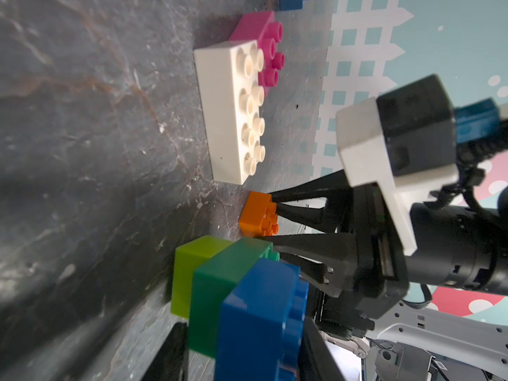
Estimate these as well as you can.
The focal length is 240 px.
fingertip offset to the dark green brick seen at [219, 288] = left: 0.8 centimetres / up: 1.7 centimetres / forward: 0.8 centimetres
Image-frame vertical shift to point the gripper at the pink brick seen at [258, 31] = up
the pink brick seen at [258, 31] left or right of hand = right
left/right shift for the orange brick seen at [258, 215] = right: 1.6 centimetres
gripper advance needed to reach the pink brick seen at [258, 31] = 9.3 centimetres
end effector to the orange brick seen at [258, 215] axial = 10.9 centimetres
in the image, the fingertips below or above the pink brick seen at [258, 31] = below
